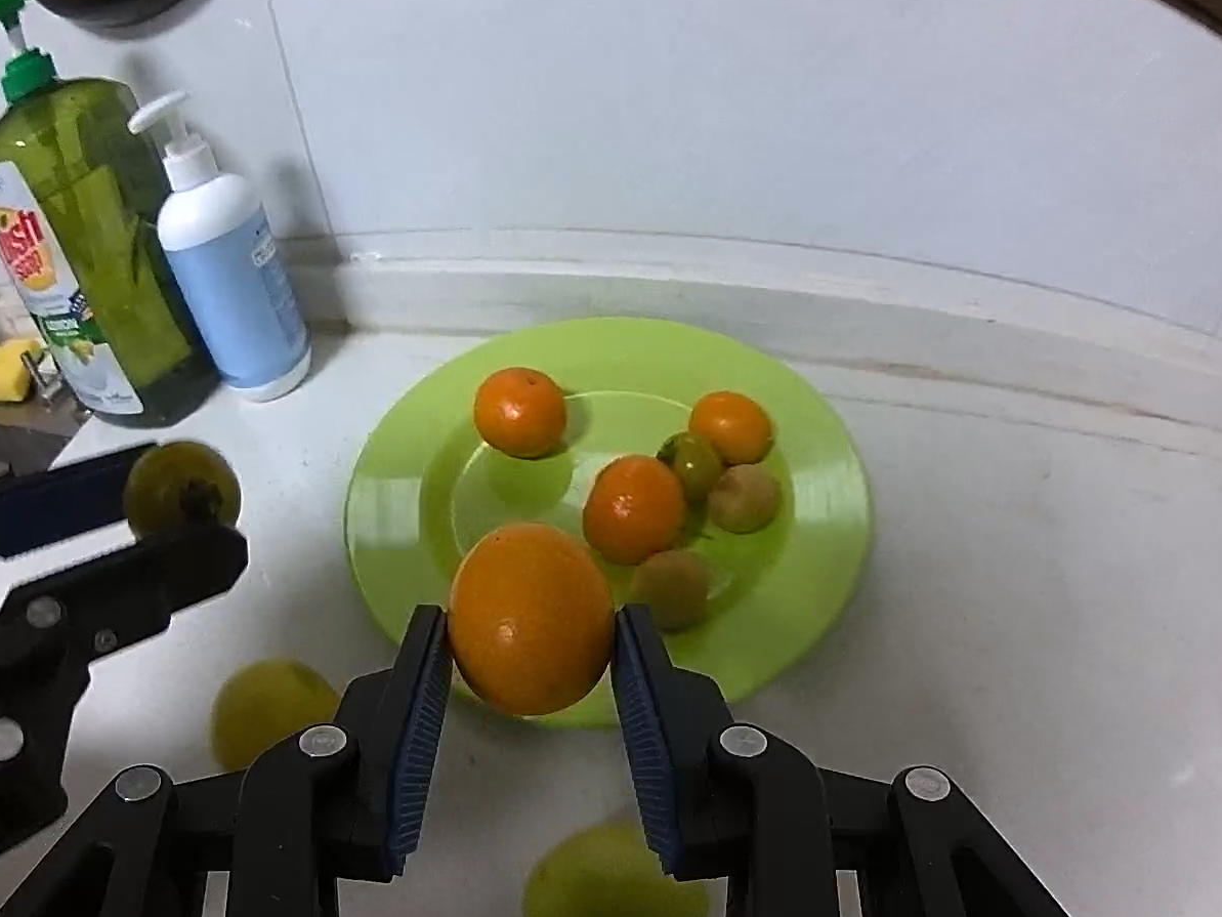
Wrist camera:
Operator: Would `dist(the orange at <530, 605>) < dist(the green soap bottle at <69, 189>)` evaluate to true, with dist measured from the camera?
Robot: Yes.
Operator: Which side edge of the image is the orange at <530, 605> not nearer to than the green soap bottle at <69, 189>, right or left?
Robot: Left.
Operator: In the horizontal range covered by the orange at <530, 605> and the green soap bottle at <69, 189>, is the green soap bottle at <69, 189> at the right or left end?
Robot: Left.
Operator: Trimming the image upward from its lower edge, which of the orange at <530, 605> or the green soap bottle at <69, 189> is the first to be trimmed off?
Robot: The orange.
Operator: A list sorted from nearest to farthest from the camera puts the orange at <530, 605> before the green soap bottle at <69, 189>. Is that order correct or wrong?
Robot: Correct.
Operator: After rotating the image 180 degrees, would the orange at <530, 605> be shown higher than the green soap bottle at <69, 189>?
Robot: Yes.
